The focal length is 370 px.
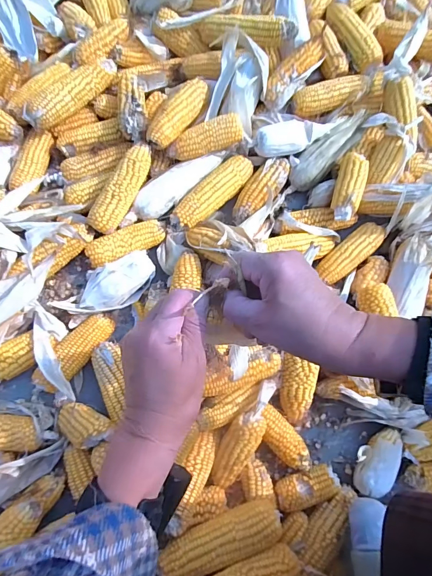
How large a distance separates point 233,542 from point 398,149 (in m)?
0.650

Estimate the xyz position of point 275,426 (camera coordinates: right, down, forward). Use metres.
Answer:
(0.087, 0.201, 0.545)

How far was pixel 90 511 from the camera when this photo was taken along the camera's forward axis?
259 millimetres

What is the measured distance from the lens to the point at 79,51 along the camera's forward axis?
0.677 metres

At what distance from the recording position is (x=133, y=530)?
261mm

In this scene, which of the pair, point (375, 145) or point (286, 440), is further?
point (375, 145)

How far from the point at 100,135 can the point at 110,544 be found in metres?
0.622

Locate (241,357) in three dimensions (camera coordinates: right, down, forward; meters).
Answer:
(0.030, 0.083, 0.448)

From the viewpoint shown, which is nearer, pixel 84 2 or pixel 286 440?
pixel 286 440

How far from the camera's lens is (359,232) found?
64.1 cm

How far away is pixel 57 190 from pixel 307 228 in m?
0.437

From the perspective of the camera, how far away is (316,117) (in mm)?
685

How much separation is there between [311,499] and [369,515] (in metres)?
0.074

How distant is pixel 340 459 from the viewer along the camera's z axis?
22.71 inches

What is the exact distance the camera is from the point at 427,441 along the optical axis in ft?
1.747

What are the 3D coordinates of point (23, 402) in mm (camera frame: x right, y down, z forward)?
(-287, 171, 559)

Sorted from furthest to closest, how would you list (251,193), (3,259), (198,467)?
(251,193) → (3,259) → (198,467)

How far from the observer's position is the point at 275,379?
0.564 meters

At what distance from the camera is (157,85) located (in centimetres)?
71.4

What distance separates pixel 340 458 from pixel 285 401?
129 mm

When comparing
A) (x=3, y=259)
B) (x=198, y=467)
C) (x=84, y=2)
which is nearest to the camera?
(x=198, y=467)

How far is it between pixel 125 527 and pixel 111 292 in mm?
374

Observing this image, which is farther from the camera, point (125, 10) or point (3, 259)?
point (125, 10)
